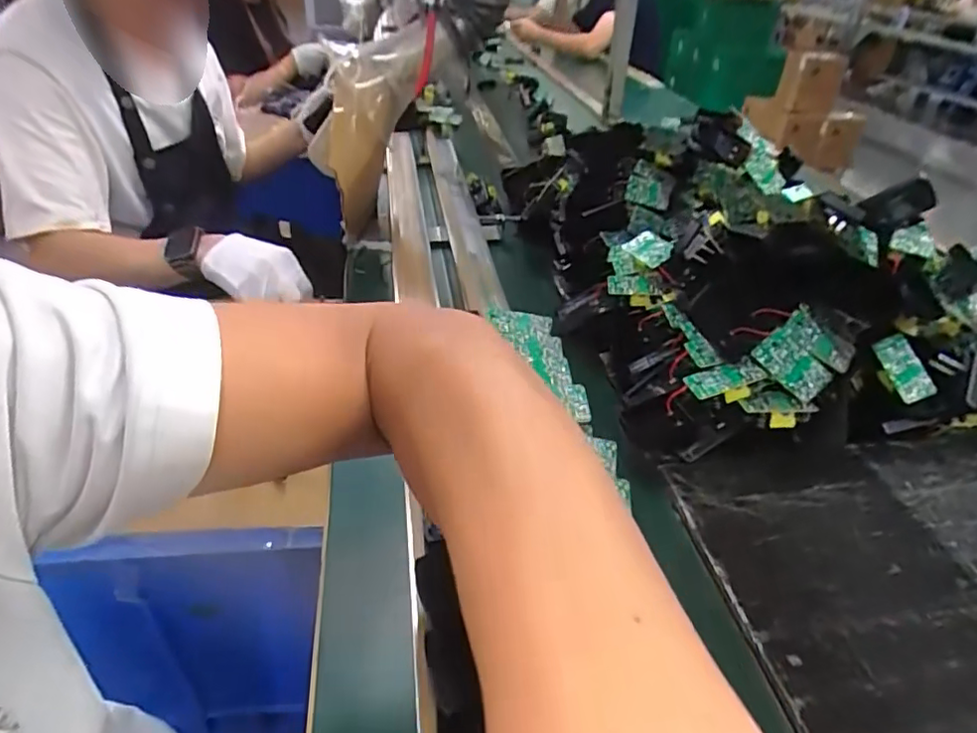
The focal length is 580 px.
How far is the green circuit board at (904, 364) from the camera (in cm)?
55.1
